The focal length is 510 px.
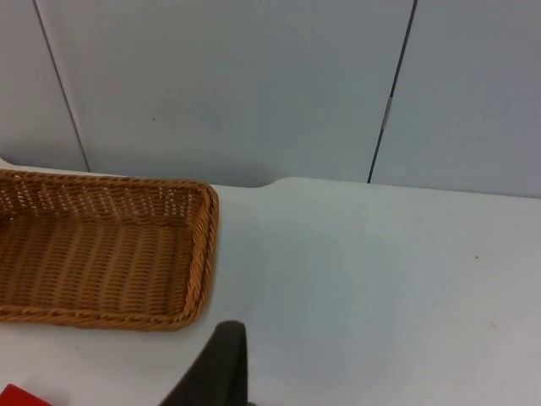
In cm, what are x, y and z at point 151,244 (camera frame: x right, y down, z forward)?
(-14.2, 3.3, 62.0)

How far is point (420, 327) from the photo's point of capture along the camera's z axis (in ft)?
1.875

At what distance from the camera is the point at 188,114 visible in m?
0.661

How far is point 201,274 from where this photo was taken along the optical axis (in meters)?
0.540

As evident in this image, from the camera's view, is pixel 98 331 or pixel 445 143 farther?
pixel 445 143

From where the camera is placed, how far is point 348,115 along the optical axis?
632 millimetres

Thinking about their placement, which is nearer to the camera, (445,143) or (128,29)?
(128,29)

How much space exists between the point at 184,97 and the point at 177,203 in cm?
13.3

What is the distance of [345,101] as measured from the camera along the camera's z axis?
61.8 cm

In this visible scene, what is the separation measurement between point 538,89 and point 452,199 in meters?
0.180

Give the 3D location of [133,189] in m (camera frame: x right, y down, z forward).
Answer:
(-0.161, -0.033, 0.613)

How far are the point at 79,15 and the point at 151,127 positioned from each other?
162 mm

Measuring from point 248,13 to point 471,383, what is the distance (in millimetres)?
447

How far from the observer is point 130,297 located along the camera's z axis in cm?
56.9

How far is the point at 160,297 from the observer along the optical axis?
569 millimetres

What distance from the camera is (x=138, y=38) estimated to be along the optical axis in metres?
0.584

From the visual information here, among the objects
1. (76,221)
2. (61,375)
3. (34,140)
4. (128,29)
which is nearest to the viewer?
(61,375)
